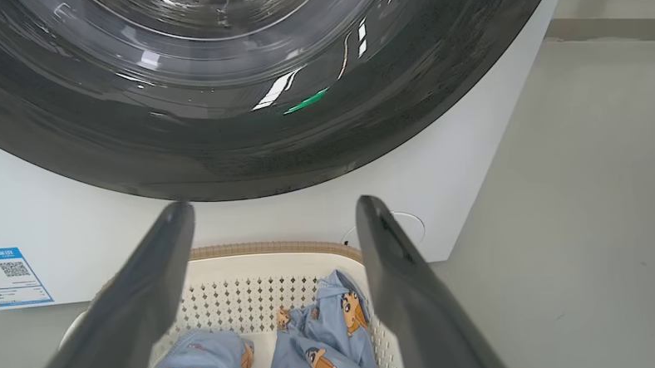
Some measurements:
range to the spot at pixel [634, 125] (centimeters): 89.6
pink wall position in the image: not in this picture
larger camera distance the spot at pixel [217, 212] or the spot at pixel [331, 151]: spot at pixel [217, 212]
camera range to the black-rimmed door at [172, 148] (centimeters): 30.8
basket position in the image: [254, 264]
